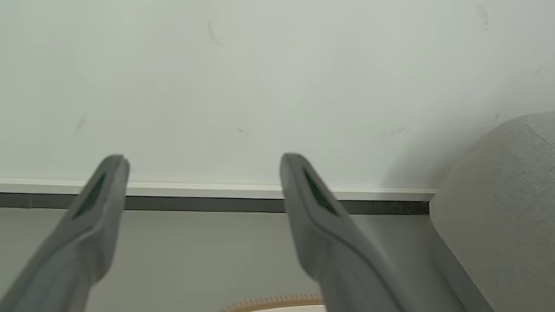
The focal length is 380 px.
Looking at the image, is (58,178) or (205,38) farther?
(58,178)

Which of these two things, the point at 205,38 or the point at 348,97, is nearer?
the point at 205,38

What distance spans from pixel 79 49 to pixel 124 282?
384 millimetres

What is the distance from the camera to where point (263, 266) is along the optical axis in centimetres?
70.1

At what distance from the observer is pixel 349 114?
2.346 ft

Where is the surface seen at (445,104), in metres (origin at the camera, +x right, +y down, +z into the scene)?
(0.297, -0.094, 0.754)

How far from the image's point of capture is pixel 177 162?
688mm

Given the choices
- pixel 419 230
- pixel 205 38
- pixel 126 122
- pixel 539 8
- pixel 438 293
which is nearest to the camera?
pixel 205 38

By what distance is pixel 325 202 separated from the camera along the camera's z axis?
0.306ft

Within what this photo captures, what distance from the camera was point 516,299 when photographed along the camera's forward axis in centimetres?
57.6

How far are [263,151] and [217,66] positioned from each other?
0.198 m

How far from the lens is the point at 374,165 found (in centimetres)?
80.8

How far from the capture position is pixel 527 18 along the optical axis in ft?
2.233

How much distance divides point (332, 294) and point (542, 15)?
0.777m

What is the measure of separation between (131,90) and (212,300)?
0.367 meters

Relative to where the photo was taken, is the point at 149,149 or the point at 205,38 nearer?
the point at 205,38

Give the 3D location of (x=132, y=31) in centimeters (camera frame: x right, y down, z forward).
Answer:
(-21.0, -18.5, 52.1)

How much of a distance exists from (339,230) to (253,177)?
672mm

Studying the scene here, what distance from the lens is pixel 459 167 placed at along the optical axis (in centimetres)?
69.5

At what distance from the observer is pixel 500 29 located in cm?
68.2

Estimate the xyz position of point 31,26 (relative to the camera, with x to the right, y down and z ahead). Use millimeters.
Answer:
(-350, -187, 476)

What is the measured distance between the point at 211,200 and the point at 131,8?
0.401 meters

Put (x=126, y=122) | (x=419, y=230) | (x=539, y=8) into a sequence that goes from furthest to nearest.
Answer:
(x=419, y=230) → (x=539, y=8) → (x=126, y=122)
